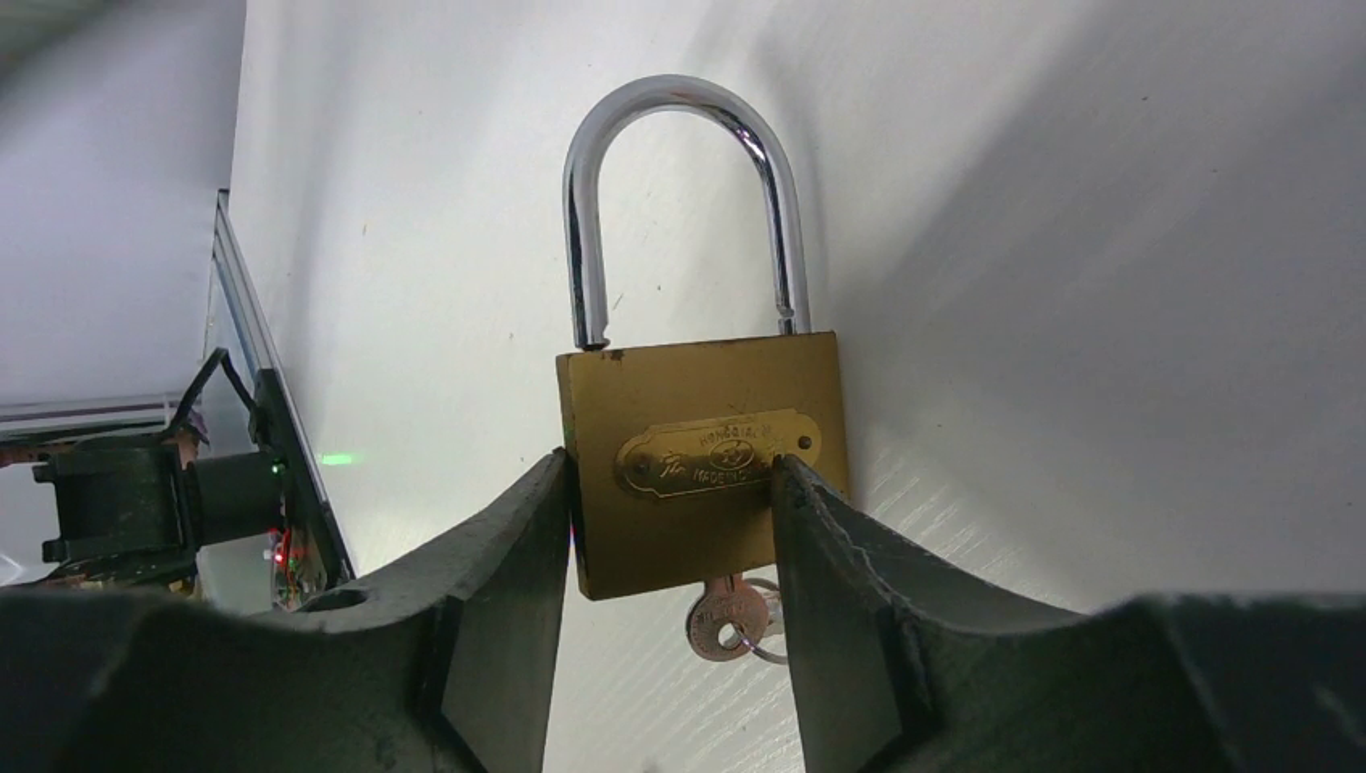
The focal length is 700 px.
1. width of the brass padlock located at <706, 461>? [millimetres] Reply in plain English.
roughly 55 millimeters
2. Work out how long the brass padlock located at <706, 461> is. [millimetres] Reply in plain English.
around 115 millimeters
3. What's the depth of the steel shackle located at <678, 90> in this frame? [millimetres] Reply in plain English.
About 163 millimeters from the camera.
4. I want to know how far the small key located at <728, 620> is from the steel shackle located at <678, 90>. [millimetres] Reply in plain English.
Estimated: 127 millimeters.
